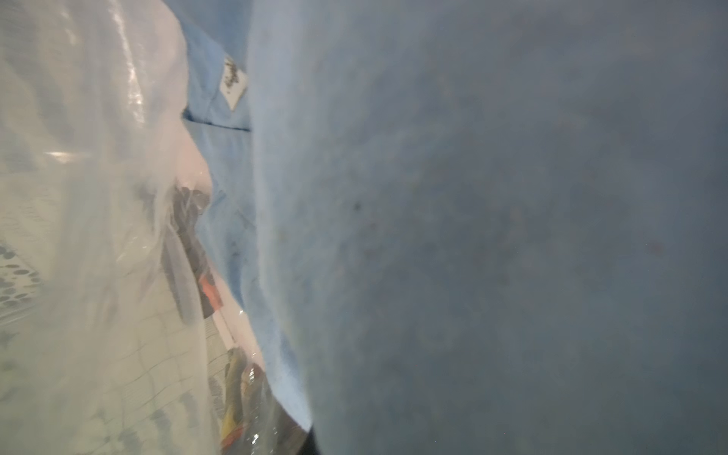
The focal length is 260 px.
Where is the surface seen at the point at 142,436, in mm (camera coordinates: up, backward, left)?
(-446, -574, 490)

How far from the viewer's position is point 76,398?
0.563m

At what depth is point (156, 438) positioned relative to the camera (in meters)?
0.581

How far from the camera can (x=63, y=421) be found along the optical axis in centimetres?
54.0

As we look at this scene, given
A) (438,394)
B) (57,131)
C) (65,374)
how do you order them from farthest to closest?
(65,374)
(57,131)
(438,394)

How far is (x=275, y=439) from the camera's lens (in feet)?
0.851

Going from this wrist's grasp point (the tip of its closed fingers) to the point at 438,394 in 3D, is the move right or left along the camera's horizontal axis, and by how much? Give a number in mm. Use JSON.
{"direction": "right", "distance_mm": 17}

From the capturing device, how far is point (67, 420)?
543 mm

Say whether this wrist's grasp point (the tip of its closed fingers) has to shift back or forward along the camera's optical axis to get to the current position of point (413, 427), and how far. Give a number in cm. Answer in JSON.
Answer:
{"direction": "back", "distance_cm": 3.7}

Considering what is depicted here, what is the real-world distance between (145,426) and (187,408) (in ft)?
0.260

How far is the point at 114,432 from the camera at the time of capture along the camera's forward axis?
559mm

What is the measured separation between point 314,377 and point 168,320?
82.9 centimetres

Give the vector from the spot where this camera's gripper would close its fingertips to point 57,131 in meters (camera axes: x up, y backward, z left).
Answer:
(0.177, -0.274, 0.441)

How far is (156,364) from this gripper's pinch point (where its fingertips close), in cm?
80.0

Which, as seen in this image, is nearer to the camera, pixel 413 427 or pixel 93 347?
pixel 413 427

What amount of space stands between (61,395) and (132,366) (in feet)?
0.393

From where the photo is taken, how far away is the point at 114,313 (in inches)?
25.99

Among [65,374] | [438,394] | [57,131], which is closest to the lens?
[438,394]

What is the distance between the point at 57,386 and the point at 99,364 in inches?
2.75

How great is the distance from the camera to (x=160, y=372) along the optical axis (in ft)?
2.092

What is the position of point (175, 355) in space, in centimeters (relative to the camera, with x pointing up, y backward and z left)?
(-32.0, -66.5, 48.2)

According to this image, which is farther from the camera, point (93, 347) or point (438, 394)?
point (93, 347)

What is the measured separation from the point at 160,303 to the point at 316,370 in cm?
84.9

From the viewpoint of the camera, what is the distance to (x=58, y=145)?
1.262 ft

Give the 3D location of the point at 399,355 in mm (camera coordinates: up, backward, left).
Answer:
(-30, -63, -10)

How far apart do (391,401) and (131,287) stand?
2.987 ft
